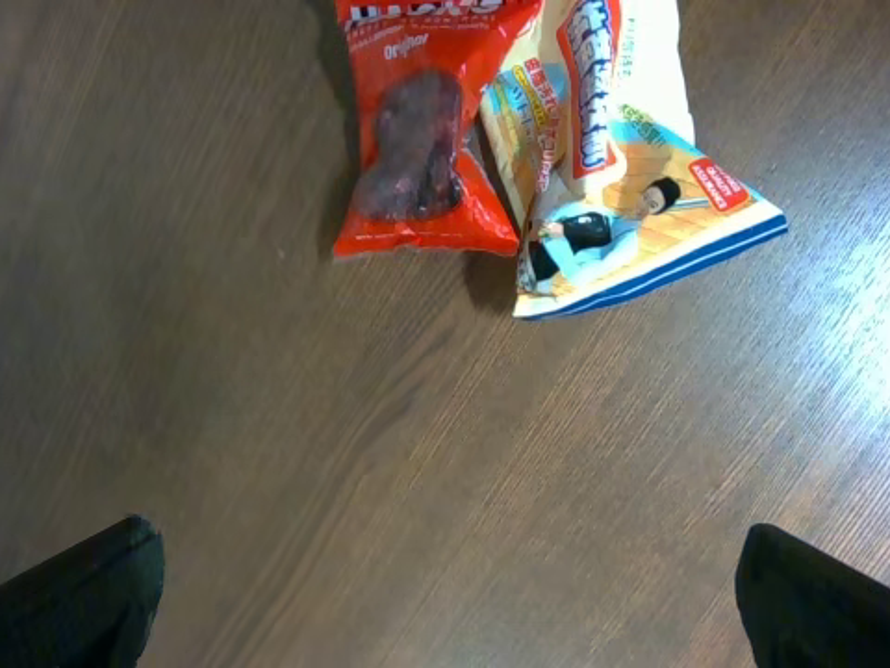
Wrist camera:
Q1. Of left or right, which half of the picture lacks the packet seen at (x=635, y=214)?
A1. left

Q2. Would pushing the packet seen at (x=635, y=214) toward the gripper mean moving it leftward in the camera's view?
A2. yes

